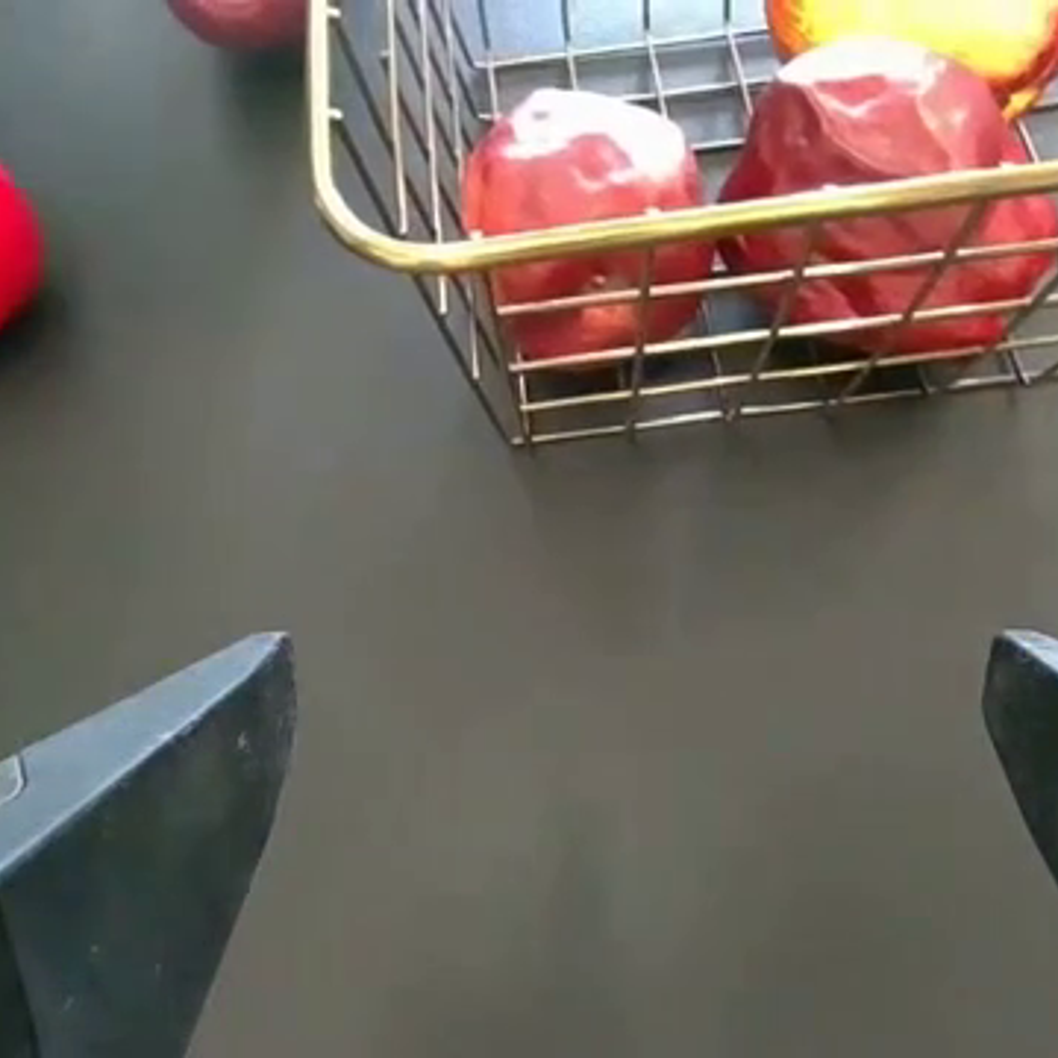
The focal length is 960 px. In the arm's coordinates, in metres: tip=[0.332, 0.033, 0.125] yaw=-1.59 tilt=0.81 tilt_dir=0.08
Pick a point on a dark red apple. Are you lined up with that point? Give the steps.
Dark red apple: pixel (583, 160)
Where the gripper would land if lowered vertically: (681, 851)
Error right in the image ≈ -0.018 m
Error up in the image ≈ 0.154 m
Image right, in the arm's axes = (cos(yaw), sin(yaw)) = (cos(-1.59), sin(-1.59)) = (-0.019, -1.000)
Image up, in the arm's axes = (-sin(yaw), cos(yaw)) = (1.000, -0.019)
Move = error right × image right + error up × image up = -0.018 × (-0.019, -1.000) + 0.154 × (1.000, -0.019) = (0.154, 0.015) m
New position = tip + move = (0.332, 0.033) + (0.154, 0.015) = (0.486, 0.048) m
Length of the move = √(0.154² + 0.015²) = 0.155 m
Lined up (within 0.02 m)? 0.155 ≥ 0.02, so no
